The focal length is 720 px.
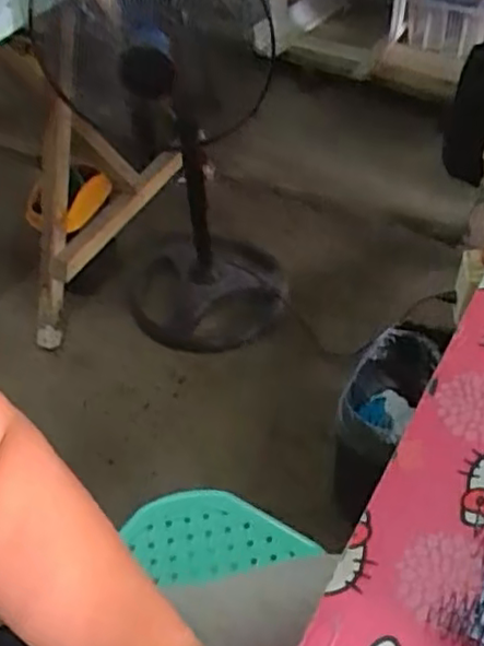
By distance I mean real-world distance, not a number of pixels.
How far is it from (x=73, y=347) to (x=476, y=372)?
4.390ft

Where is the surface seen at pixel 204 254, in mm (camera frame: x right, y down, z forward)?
(-93, -169, 1795)

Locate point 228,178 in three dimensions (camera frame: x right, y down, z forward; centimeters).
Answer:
(-4.0, -42.8, 217.8)

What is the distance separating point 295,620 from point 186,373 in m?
1.200

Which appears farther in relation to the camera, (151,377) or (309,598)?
(151,377)

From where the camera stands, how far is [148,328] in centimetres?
180.2

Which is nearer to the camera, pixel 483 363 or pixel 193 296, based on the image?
pixel 483 363

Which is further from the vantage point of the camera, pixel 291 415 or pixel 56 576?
pixel 291 415

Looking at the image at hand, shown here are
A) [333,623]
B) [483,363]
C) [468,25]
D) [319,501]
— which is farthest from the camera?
[468,25]

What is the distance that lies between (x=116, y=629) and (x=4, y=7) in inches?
47.76

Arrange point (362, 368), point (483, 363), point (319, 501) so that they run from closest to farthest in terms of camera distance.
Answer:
point (483, 363)
point (362, 368)
point (319, 501)

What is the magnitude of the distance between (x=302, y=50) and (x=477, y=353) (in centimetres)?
207.2

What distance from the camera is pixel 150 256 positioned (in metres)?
1.897

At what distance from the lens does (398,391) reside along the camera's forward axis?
134.8cm

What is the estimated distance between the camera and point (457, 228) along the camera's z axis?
6.433 feet

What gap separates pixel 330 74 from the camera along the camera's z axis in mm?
2420

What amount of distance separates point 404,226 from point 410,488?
1584mm

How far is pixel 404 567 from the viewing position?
47.3 centimetres

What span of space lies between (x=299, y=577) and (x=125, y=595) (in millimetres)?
262

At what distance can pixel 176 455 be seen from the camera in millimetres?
1581

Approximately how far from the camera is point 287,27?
2.530 m

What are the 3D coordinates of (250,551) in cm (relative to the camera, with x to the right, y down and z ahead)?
(0.9, 24.7, 76.2)

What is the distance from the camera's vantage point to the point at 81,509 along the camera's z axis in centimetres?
36.0
